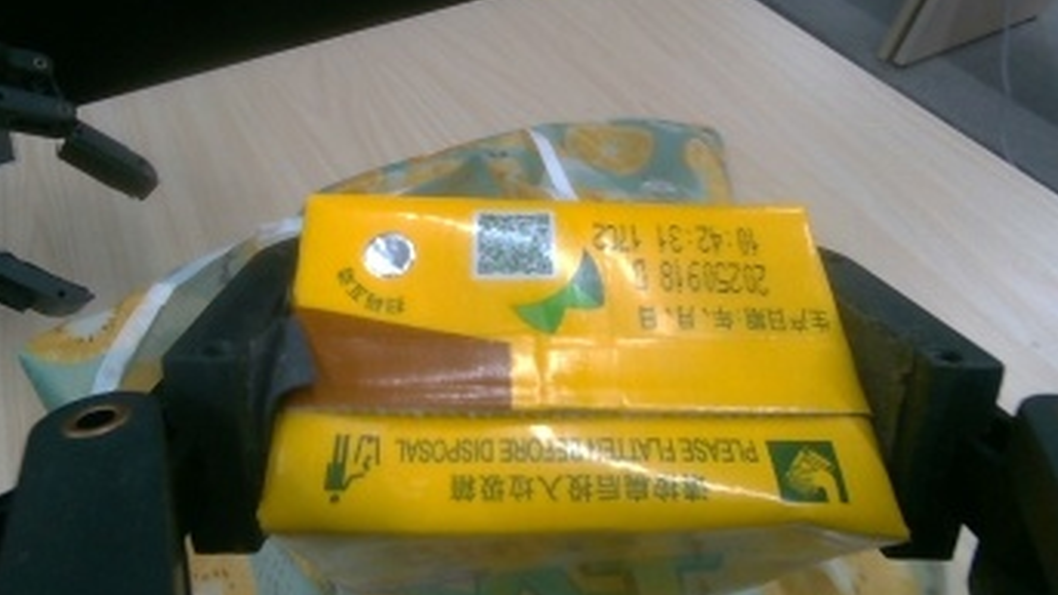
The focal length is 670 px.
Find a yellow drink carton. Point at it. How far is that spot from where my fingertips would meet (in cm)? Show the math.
Where the fingertips would meet: at (532, 270), depth ≈ 11.2 cm
Yellow drink carton: at (569, 371), depth ≈ 7.4 cm
Ahead = object depth − fingertip depth = 7.4 − 11.2 = -3.8 cm
Right of the fingertips ≈ 0.1 cm
Down from the fingertips ≈ 0.9 cm
Total distance = √(ahead² + right² + down²) = √((-3.8)² + 0.1² + 0.9²) = 3.9 cm
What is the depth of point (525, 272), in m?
0.080
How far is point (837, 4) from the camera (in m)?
1.758
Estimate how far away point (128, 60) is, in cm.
74.4
